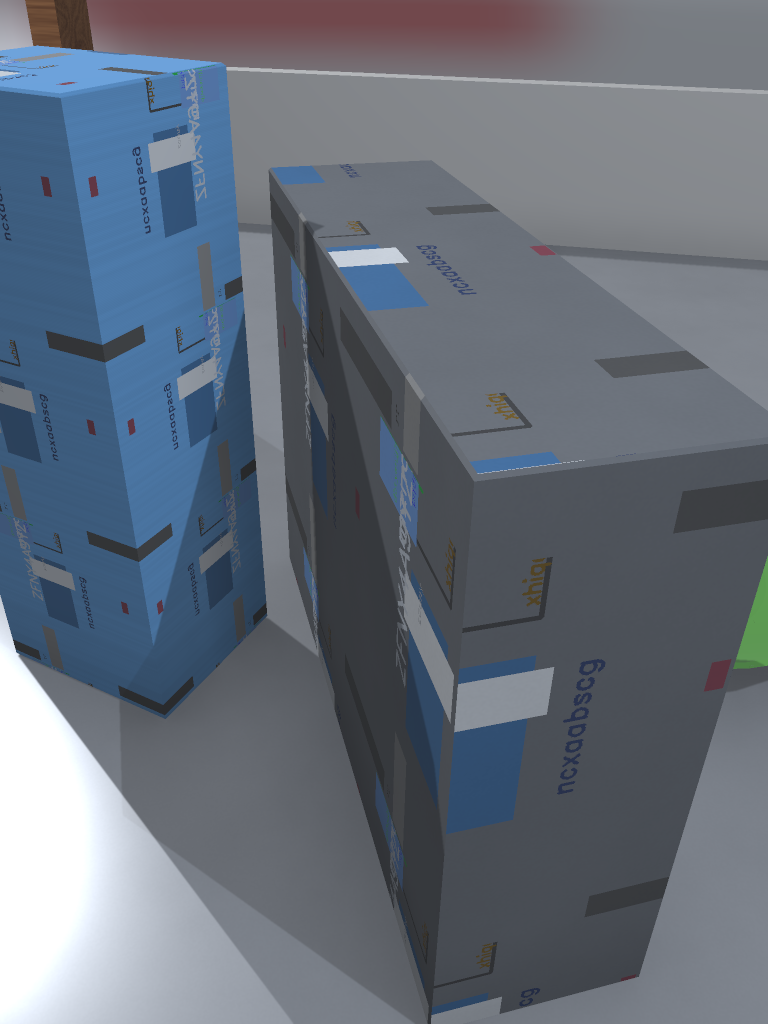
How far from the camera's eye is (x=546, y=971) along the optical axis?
22.8cm

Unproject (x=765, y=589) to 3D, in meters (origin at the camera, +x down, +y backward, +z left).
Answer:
(0.033, -0.379, -0.160)

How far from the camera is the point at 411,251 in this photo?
232 mm

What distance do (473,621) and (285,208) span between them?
178 mm

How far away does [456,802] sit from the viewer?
7.15 inches

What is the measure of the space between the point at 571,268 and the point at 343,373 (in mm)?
62

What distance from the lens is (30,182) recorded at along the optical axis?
0.736ft

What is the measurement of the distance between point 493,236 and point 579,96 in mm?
558

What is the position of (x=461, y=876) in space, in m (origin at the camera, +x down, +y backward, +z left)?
(0.079, -0.196, -0.017)

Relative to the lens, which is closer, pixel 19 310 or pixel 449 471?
pixel 449 471

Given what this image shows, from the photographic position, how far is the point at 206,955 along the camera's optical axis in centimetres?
24.7

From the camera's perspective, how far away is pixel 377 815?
0.264 meters

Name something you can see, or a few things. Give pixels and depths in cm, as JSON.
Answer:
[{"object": "box", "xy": [506, 572], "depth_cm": 15.1}]

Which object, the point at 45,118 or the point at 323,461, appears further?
the point at 323,461

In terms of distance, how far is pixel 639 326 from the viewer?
19.1cm

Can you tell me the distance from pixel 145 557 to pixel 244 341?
0.078 metres

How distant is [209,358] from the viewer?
11.21 inches

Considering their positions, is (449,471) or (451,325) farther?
(451,325)
